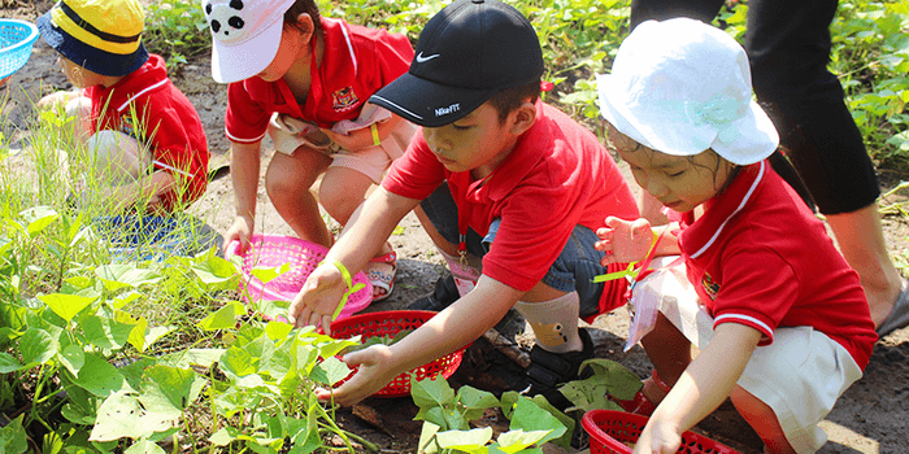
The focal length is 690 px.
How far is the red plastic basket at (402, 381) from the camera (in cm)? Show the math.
Endpoints: (347, 366), (463, 355)
True span ≈ 30.5 cm
Span in the image = √((463 - 347)² + (366 - 355)²) = 117 px
Distance from the camera = focal length · true span / span in the image = 690 · 30.5 / 117 = 179.9 cm
